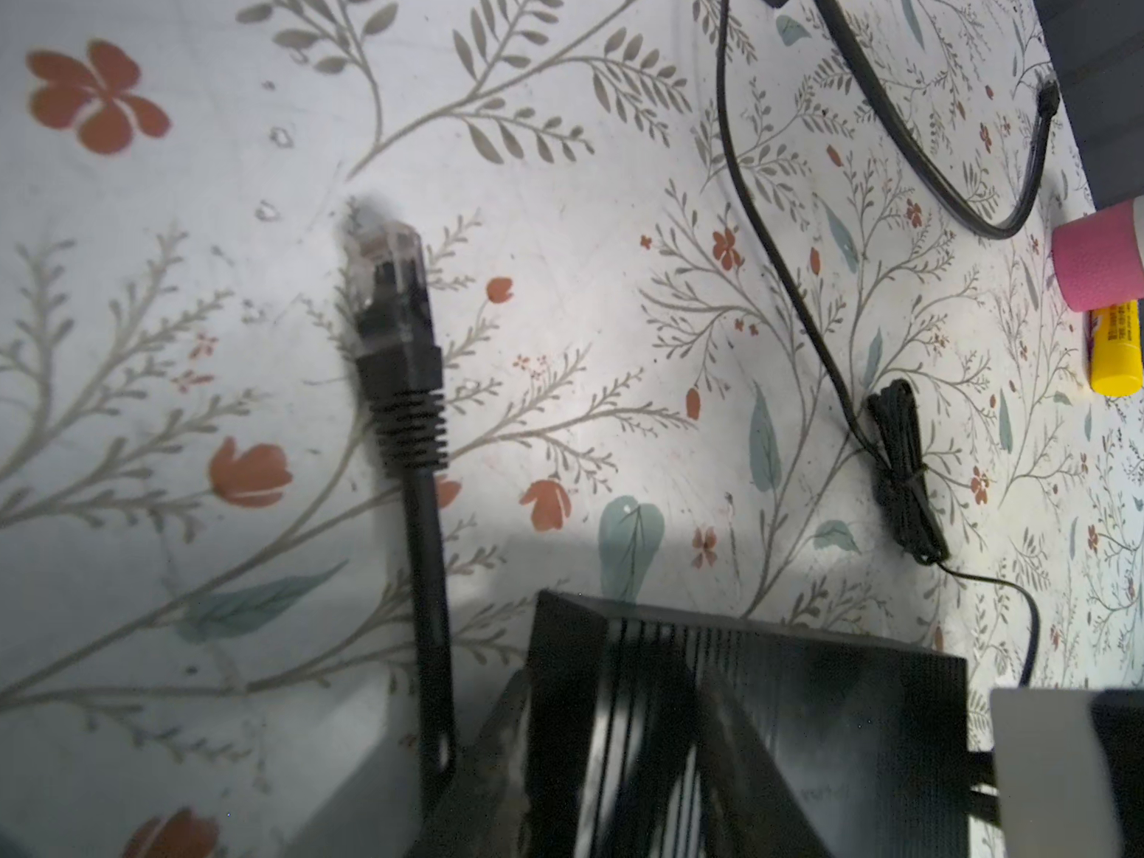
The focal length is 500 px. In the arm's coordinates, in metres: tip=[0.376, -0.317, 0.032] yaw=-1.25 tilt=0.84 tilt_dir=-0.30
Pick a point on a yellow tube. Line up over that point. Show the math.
Yellow tube: pixel (1119, 376)
Where the gripper would land: (610, 703)
Error right in the picture ≈ 0.422 m
Error up in the picture ≈ 0.118 m
Picture right, in the arm's axes = (cos(yaw), sin(yaw)) = (cos(-1.25), sin(-1.25)) = (0.315, -0.949)
Picture up, in the arm's axes = (-sin(yaw), cos(yaw)) = (0.949, 0.315)
Move = error right × picture right + error up × picture up = 0.422 × (0.315, -0.949) + 0.118 × (0.949, 0.315) = (0.245, -0.363) m
New position = tip + move = (0.376, -0.317) + (0.245, -0.363) = (0.621, -0.680) m
Distance to move = √(0.245² + (-0.363)²) = 0.438 m
Lined up before moving (within 0.02 m)? 0.438 ≥ 0.02, so no
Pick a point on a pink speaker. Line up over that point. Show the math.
Pink speaker: pixel (1124, 254)
Where the gripper would land: (610, 703)
Error right in the picture ≈ 0.382 m
Error up in the picture ≈ 0.184 m
Picture right, in the arm's axes = (cos(yaw), sin(yaw)) = (cos(-1.25), sin(-1.25)) = (0.315, -0.949)
Picture up, in the arm's axes = (-sin(yaw), cos(yaw)) = (0.949, 0.315)
Move = error right × picture right + error up × picture up = 0.382 × (0.315, -0.949) + 0.184 × (0.949, 0.315) = (0.295, -0.305) m
New position = tip + move = (0.376, -0.317) + (0.295, -0.305) = (0.671, -0.622) m
Distance to move = √(0.295² + (-0.305)²) = 0.424 m
Lined up before moving (within 0.02 m)? 0.424 ≥ 0.02, so no
